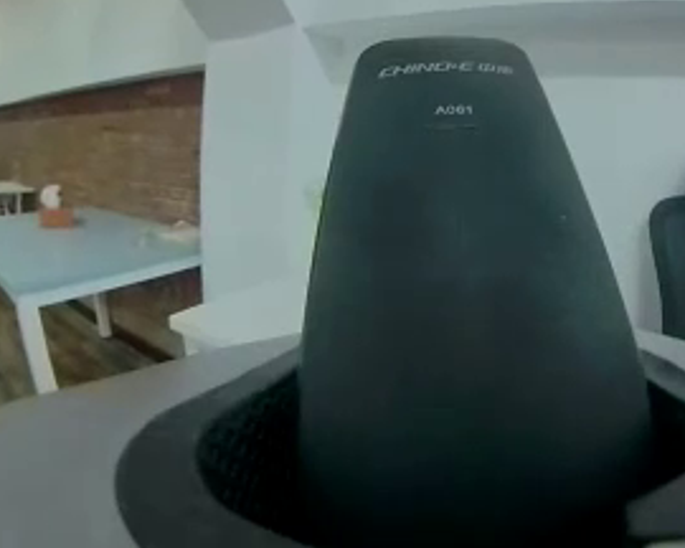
checking depth order, the spot at pixel (107, 26) or the telephone at (468, 280) nearer the camera? Answer in a sentence. The spot at pixel (107, 26) and the telephone at (468, 280) differ in depth, and the closer of them is the telephone at (468, 280).
checking depth order, the spot at pixel (178, 232) or the spot at pixel (409, 244) nearer the camera? Answer in a sentence. The spot at pixel (178, 232) and the spot at pixel (409, 244) differ in depth, and the closer of them is the spot at pixel (409, 244).
checking depth order, the spot at pixel (475, 379) or the spot at pixel (602, 39) nearer the camera? Answer in a sentence. The spot at pixel (475, 379) and the spot at pixel (602, 39) differ in depth, and the closer of them is the spot at pixel (475, 379).
Judge whether the spot at pixel (594, 204) lies more than 15 in away from the camera. Return a boolean. True
Checking: how far is the spot at pixel (671, 189) from my camera right now? I need it in inches. Answer in a sentence. The spot at pixel (671, 189) appears at a camera distance of 28.4 in.
